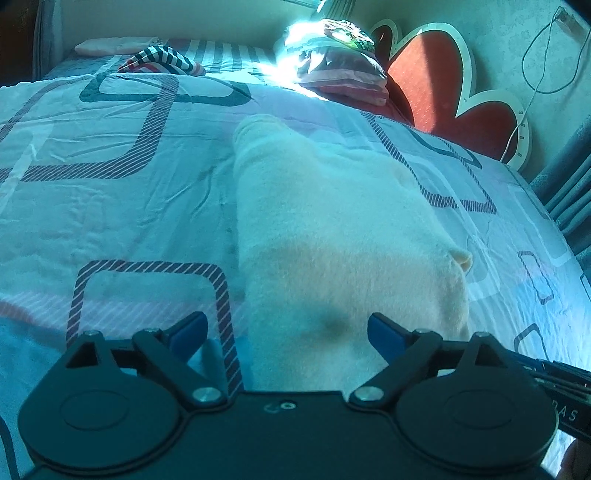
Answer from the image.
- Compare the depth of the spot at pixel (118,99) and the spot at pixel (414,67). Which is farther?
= spot at pixel (414,67)
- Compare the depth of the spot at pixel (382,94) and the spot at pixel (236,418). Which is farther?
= spot at pixel (382,94)
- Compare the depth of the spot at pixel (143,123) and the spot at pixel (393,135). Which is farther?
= spot at pixel (393,135)
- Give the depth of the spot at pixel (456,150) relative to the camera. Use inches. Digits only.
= 20.6
